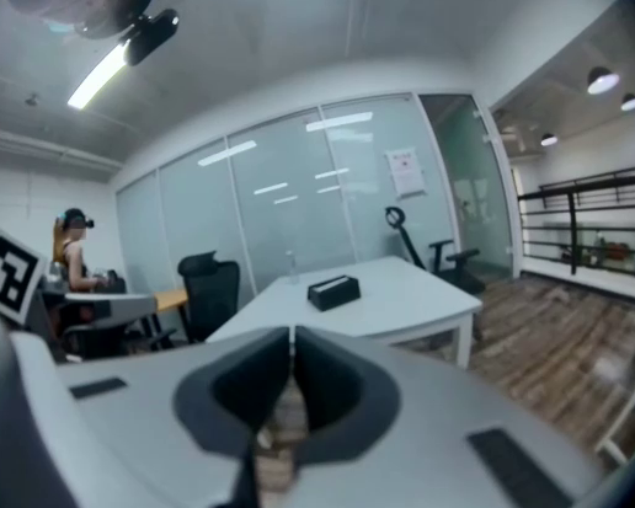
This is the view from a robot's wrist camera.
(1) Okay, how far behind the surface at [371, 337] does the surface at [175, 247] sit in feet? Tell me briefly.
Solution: About 4.4 feet further away.
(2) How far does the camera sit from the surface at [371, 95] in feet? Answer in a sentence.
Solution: The depth is 5.1 feet.
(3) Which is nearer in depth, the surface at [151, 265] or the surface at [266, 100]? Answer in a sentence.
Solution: The surface at [266, 100] is nearer the lens.
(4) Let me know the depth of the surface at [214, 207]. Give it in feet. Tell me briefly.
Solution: About 6.0 feet from the camera.
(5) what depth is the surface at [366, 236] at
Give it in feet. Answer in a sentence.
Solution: It's roughly 5.8 feet from the lens.
